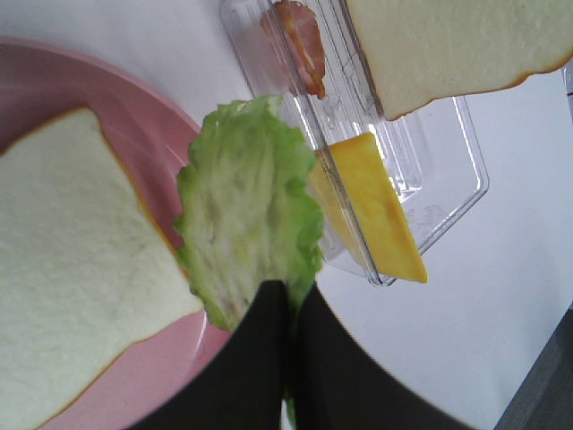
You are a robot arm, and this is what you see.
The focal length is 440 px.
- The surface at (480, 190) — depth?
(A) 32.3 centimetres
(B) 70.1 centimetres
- (A)
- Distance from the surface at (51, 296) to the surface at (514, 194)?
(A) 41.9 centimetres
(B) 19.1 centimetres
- (A)
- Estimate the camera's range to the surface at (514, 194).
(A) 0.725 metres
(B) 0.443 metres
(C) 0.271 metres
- (B)
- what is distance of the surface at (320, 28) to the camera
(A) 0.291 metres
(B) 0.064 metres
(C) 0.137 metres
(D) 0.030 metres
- (A)
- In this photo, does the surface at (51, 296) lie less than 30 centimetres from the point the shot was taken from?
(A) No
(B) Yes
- (B)
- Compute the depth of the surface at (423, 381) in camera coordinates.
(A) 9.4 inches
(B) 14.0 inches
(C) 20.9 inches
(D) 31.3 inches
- (B)
